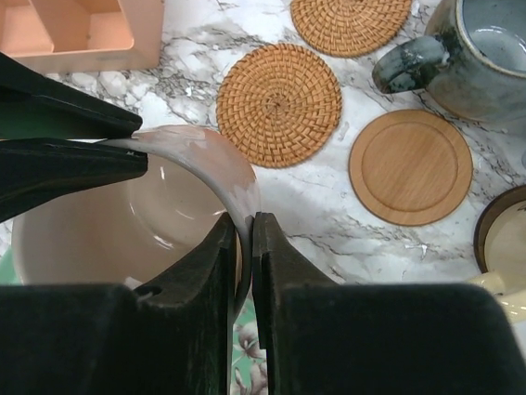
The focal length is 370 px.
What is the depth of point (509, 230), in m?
0.226
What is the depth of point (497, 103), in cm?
21.3
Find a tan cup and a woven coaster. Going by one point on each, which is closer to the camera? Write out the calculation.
Tan cup: pixel (520, 246), depth ≈ 20.5 cm
Woven coaster: pixel (279, 95), depth ≈ 31.0 cm
Comparison: 20.5 < 31.0
Closer: tan cup
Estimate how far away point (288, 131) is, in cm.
30.5
